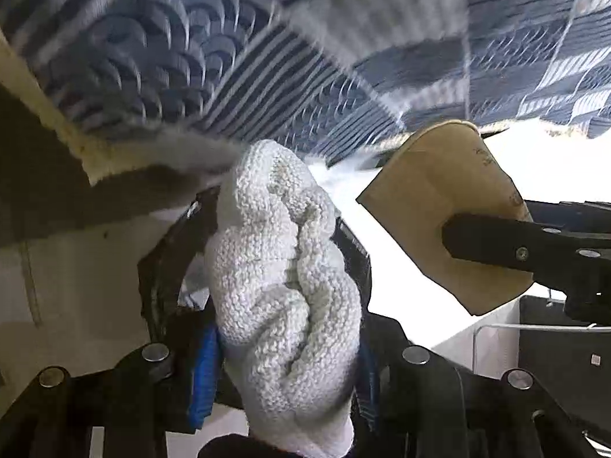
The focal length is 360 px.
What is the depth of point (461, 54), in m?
0.190
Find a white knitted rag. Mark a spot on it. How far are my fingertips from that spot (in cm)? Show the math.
Where the fingertips would meet: pixel (288, 291), depth ≈ 13.1 cm
White knitted rag: pixel (281, 288), depth ≈ 9.3 cm
Ahead = object depth - fingertip depth = 9.3 - 13.1 = -3.8 cm
Right of the fingertips ≈ -0.2 cm
Down from the fingertips ≈ -1.1 cm
Distance = sqrt(ahead^2 + right^2 + down^2) = sqrt((-3.8)^2 + (-0.2)^2 + (-1.1)^2) = 4.0 cm
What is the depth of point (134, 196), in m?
0.794
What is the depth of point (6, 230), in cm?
70.3
